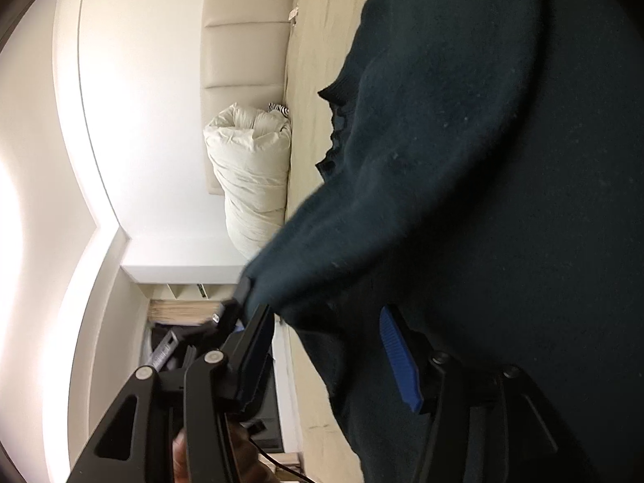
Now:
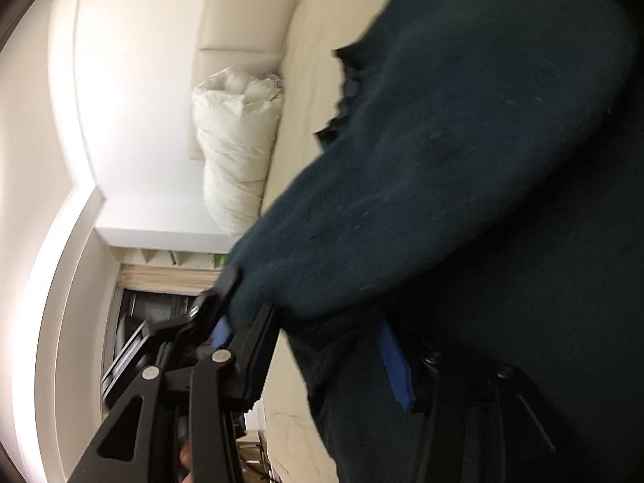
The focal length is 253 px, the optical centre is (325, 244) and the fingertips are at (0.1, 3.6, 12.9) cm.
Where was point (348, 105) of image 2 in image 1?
[338, 138]
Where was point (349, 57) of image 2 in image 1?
[331, 96]
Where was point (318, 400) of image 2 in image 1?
[339, 400]
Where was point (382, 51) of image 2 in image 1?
[356, 87]
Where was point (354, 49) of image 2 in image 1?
[333, 88]
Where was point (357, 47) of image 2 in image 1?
[335, 86]
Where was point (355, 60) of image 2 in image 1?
[336, 98]
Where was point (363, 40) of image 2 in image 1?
[339, 78]
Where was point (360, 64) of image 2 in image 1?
[341, 100]
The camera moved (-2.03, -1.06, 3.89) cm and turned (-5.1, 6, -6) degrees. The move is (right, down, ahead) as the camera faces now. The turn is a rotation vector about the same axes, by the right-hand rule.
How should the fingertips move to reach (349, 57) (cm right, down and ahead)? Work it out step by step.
Match in image 1: (331, 96)
Lens distortion: too large to triangulate
Estimated depth ≈ 17.2 cm
Right of the camera ≈ 2.0 cm
Down from the camera ≈ -15.9 cm
Offset = (right, down, depth) − fingertips = (2.0, -15.9, 17.2) − (0.1, 3.6, 12.9) = (1.9, -19.5, 4.3) cm
Between the fingers? no
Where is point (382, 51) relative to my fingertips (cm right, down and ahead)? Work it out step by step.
Match in image 1: (356, 87)
Lens distortion: too large to triangulate
Estimated depth ≈ 14.7 cm
Right of the camera ≈ 4.3 cm
Down from the camera ≈ -14.6 cm
Offset = (right, down, depth) − fingertips = (4.3, -14.6, 14.7) − (0.1, 3.6, 12.9) = (4.2, -18.2, 1.8) cm
Between the fingers? no
